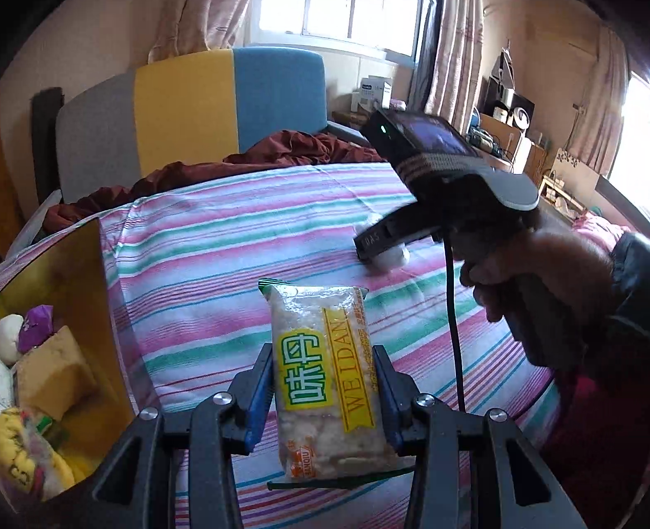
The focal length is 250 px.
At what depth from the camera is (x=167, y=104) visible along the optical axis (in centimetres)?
62.2

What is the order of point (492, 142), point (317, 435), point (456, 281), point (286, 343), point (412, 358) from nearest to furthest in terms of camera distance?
point (317, 435) < point (286, 343) < point (412, 358) < point (456, 281) < point (492, 142)

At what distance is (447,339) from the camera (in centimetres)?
19.2

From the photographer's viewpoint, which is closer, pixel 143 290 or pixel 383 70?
pixel 143 290

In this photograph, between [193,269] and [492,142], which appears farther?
[492,142]

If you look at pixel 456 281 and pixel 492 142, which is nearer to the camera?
pixel 456 281

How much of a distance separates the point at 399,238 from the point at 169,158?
0.90 metres

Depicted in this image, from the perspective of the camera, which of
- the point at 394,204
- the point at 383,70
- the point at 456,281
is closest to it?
the point at 456,281

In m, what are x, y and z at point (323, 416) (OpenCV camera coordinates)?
(-0.001, 0.056, 0.083)

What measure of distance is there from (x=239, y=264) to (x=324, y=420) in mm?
188

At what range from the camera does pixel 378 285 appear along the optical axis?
0.24 metres

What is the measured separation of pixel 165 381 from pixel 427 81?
1851 mm

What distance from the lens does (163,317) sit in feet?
0.59

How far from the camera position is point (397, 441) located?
62 millimetres

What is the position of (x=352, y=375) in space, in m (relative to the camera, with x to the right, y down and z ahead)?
(0.011, 0.044, 0.094)

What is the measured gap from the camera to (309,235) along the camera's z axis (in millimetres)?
291

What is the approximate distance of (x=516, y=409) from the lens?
13.6 cm

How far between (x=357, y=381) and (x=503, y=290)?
113mm

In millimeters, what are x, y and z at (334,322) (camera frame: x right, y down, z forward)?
(4, 26, 111)

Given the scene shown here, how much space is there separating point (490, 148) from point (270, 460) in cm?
189.7

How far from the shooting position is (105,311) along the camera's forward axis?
11.6 cm

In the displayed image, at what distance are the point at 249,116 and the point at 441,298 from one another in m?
0.89

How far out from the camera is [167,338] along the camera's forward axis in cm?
16.5
